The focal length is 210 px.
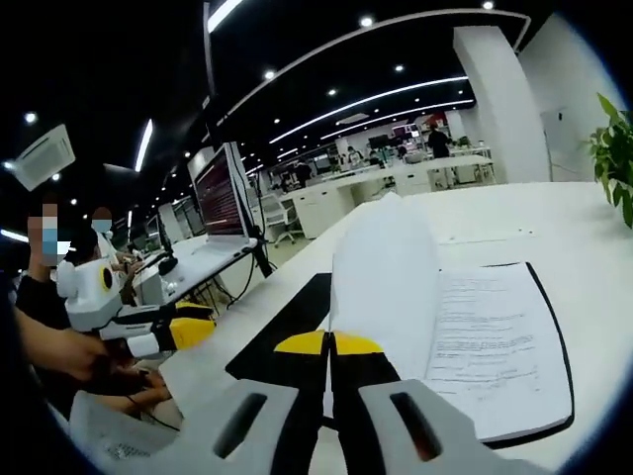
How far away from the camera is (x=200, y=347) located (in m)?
0.34

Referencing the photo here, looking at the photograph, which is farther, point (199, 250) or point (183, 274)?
point (199, 250)

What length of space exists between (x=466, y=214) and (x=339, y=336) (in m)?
0.66

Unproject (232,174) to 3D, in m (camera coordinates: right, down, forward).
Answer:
(-0.207, -0.153, 0.420)

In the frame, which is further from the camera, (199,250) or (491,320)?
(199,250)

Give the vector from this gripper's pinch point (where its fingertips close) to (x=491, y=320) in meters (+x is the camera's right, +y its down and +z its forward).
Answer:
(0.213, 0.040, 0.069)

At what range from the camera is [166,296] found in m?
0.34

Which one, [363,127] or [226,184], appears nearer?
[226,184]

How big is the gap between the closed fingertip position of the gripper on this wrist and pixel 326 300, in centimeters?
27.5

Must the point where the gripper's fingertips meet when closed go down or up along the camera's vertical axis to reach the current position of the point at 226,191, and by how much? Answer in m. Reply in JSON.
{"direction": "up", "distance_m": 0.186}

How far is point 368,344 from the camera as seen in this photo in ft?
0.30

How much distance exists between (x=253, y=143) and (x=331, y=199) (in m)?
3.92

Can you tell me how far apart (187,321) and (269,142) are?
19.834 ft

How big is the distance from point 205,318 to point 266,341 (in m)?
0.15

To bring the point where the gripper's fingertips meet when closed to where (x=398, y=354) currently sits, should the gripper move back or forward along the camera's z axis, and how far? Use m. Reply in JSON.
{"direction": "forward", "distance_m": 0.093}

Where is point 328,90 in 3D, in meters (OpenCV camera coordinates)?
(0.086, -3.317, 3.685)

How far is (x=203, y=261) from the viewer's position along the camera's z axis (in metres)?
0.47

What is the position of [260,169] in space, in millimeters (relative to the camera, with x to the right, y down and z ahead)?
(-1774, -2010, 5334)

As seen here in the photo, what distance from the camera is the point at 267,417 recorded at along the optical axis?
42 millimetres

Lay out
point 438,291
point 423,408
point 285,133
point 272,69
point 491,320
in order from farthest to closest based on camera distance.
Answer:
point 285,133 → point 272,69 → point 438,291 → point 491,320 → point 423,408

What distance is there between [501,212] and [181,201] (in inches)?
238.70

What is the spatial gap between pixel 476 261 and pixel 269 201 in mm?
3253

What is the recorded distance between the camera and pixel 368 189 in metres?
3.50

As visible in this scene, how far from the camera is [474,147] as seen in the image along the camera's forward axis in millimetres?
3682

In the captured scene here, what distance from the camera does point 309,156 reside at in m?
5.66

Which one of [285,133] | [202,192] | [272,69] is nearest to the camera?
[202,192]

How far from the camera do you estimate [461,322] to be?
220 mm
